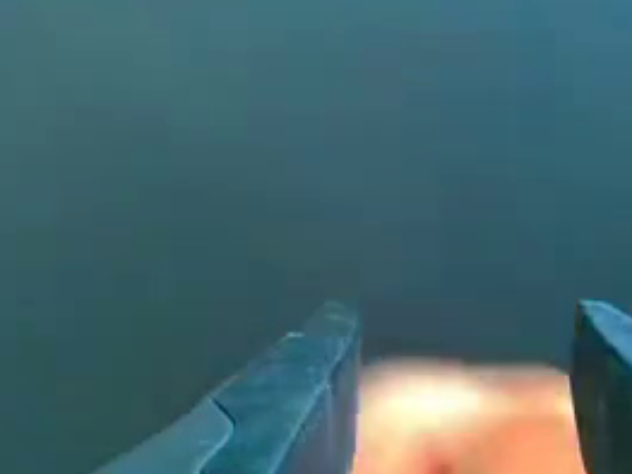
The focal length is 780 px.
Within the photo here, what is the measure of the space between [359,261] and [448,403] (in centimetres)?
5.7

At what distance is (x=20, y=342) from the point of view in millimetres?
229

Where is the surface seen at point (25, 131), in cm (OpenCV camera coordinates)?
(-8.2, -3.0, 22.5)

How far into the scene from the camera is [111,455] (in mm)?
65

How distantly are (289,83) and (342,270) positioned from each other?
0.063 m

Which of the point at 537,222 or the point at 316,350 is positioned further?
the point at 537,222

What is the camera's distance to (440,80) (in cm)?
26.4

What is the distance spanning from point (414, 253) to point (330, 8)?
86 mm

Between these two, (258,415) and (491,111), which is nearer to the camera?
(258,415)

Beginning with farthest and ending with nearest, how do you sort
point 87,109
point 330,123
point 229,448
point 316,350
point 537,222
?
point 537,222 → point 330,123 → point 87,109 → point 316,350 → point 229,448

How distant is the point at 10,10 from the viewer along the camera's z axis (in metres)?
0.220

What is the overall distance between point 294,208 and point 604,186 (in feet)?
0.404

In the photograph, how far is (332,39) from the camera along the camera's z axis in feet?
0.821

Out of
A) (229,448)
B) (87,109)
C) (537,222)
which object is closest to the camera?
(229,448)

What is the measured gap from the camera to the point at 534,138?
0.911ft

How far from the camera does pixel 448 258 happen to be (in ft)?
0.888

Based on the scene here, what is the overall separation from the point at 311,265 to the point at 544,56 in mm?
115

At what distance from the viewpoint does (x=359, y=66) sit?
254mm

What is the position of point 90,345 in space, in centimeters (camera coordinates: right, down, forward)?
(-6.6, 3.2, 23.5)

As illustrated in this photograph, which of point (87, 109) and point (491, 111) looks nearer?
point (87, 109)

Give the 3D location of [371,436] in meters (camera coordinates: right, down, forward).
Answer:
(0.019, 0.065, 0.257)

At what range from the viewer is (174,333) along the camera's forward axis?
243mm

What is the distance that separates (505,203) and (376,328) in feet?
0.214
